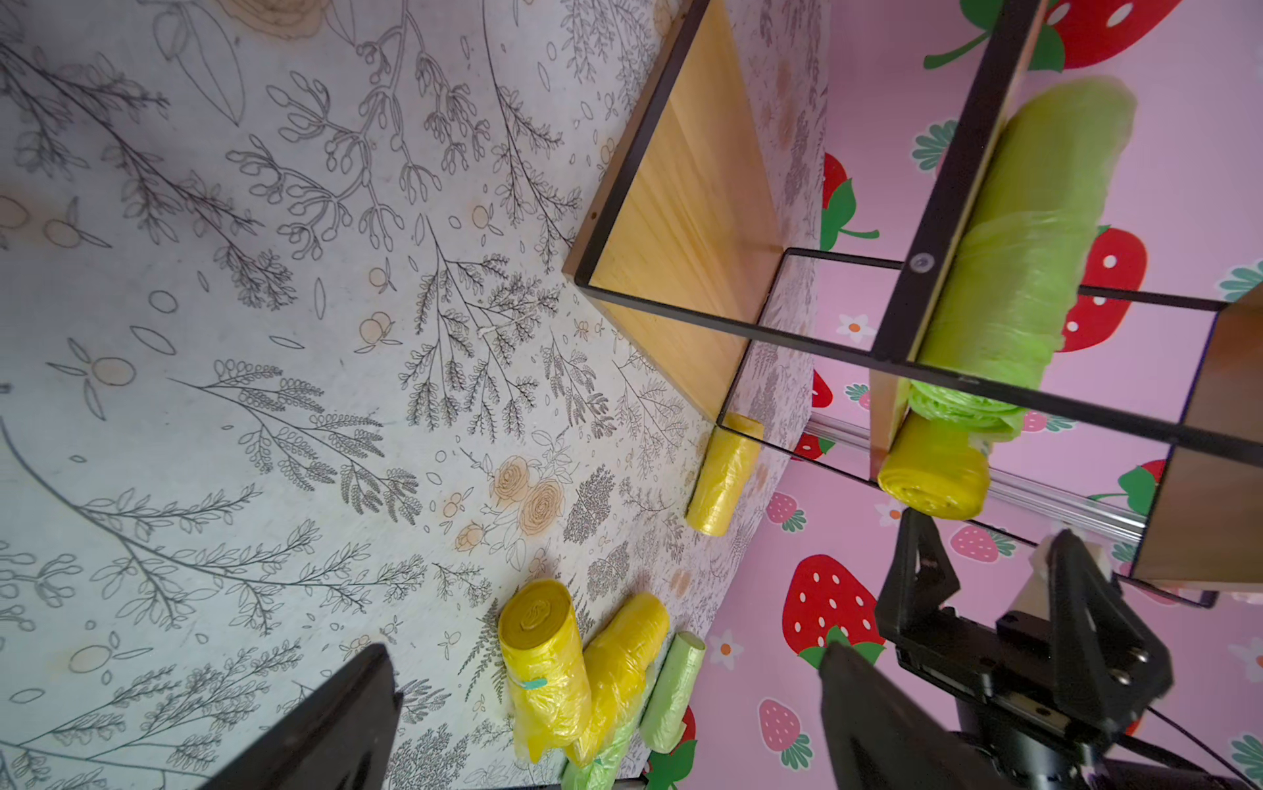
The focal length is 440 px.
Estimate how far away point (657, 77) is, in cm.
26.5
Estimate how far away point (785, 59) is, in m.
0.385
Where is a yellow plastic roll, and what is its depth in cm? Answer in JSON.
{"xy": [541, 646], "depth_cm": 27.3}
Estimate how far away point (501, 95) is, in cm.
19.3
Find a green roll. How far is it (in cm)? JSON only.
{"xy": [668, 700], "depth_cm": 58.7}
